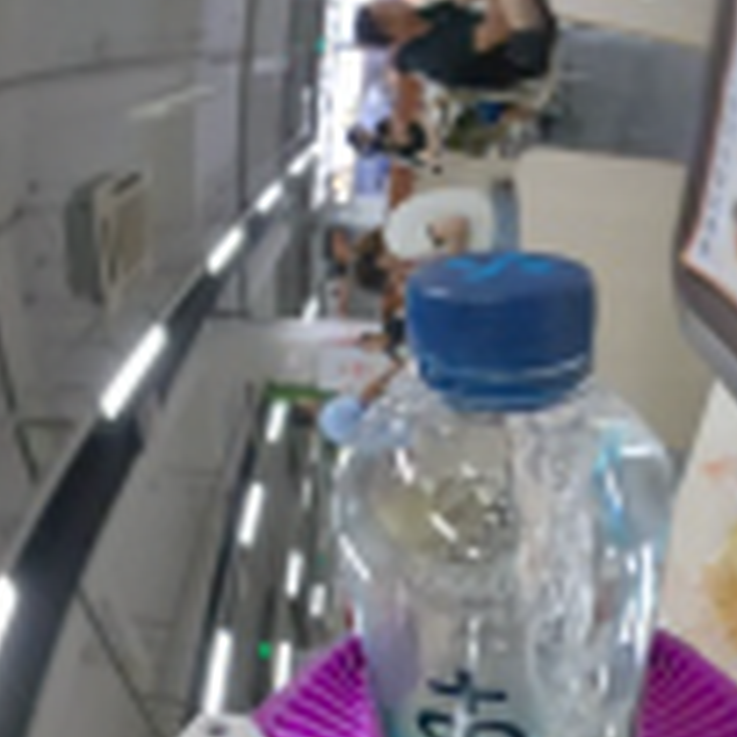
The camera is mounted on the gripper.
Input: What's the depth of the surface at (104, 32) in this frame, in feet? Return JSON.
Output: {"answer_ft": 12.9}
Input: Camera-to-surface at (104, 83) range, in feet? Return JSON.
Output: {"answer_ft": 13.5}
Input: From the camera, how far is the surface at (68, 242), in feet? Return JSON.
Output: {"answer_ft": 12.4}
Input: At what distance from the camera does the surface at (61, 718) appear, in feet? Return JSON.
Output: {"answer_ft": 10.3}
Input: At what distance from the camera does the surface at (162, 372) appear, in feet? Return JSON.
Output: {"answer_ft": 15.9}
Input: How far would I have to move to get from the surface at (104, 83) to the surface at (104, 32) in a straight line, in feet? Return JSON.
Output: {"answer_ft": 1.3}
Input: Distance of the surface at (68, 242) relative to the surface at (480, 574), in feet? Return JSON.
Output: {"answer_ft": 14.2}
